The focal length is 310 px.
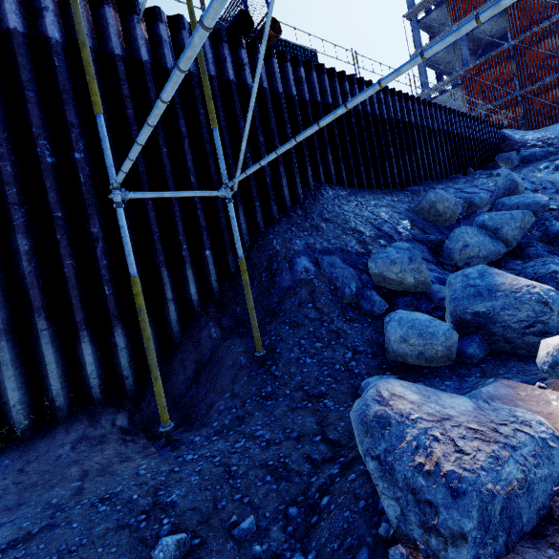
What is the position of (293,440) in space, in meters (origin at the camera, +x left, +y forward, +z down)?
(-0.15, 3.15, 1.63)

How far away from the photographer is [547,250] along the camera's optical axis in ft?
21.8

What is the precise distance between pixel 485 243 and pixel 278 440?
6.40 metres

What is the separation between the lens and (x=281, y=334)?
207 inches

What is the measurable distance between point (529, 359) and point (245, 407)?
3436mm

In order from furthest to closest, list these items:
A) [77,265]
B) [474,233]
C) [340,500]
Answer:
[474,233]
[77,265]
[340,500]

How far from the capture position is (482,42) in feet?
95.9

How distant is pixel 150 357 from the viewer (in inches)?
148

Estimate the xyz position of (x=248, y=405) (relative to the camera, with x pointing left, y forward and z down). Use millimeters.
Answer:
(403, 4123, 1665)

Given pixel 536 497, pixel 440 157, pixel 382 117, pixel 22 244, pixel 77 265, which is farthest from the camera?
pixel 440 157

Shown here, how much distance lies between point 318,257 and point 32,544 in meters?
5.69

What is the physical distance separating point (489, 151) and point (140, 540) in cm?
2212

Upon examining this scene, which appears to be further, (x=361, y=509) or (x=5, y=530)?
(x=5, y=530)

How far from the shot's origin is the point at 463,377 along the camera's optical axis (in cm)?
333

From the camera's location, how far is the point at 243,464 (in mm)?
3017

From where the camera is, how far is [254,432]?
3522 mm

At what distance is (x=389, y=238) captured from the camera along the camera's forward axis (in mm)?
7440

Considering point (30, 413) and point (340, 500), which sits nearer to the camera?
point (340, 500)

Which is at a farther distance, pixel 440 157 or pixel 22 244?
pixel 440 157

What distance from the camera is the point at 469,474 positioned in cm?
147

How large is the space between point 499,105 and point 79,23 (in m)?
32.4

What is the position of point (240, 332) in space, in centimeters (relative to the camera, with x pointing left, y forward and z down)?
(76, 602, 101)

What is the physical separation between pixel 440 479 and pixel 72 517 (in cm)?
321
